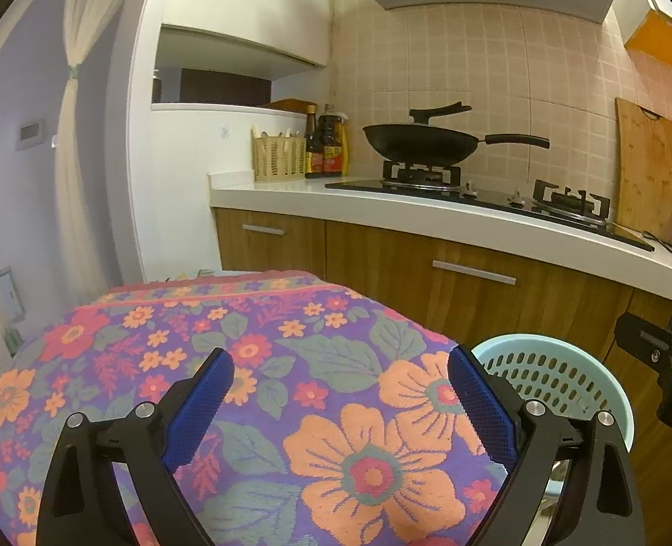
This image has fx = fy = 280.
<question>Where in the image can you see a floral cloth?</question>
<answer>(296, 382)</answer>
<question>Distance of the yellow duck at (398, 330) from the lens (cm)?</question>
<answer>I can't see the yellow duck here.</answer>
